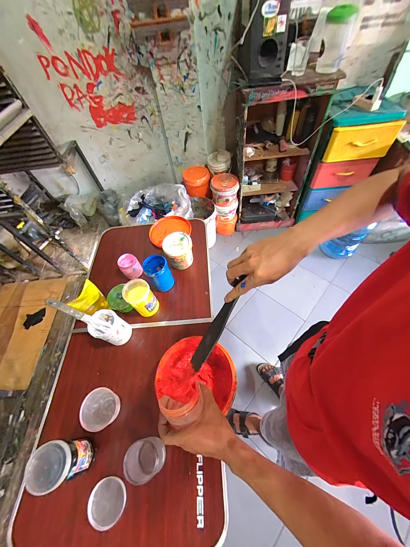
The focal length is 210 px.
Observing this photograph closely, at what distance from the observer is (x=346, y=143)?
1204 mm

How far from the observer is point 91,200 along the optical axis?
199.3 centimetres

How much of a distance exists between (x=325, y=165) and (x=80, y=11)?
160.3 centimetres

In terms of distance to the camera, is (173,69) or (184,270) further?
(173,69)

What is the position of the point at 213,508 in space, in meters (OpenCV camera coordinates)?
(0.022, 0.626, 0.548)

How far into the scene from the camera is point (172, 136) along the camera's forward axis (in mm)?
1574

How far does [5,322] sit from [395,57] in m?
3.093

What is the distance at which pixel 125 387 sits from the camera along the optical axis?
73.6 centimetres

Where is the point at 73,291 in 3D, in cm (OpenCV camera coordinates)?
(-108.0, 15.1, 169.0)

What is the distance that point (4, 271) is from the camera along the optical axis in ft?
5.466

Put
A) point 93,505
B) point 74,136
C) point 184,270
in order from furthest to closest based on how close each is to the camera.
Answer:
point 74,136, point 184,270, point 93,505

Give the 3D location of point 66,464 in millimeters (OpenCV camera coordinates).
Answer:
(-353, 488, 525)

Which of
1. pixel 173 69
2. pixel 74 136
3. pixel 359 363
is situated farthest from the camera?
pixel 74 136

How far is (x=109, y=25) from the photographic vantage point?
1.124 m

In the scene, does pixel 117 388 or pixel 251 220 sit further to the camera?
pixel 251 220

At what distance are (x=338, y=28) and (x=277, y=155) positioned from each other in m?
0.591

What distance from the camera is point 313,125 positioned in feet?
4.098

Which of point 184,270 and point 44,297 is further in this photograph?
point 44,297

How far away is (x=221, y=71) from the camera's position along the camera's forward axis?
1.244 meters

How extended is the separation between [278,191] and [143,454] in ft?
5.963

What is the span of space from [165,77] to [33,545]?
2.060 meters

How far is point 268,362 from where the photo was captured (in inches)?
53.85

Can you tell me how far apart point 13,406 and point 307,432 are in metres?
1.643
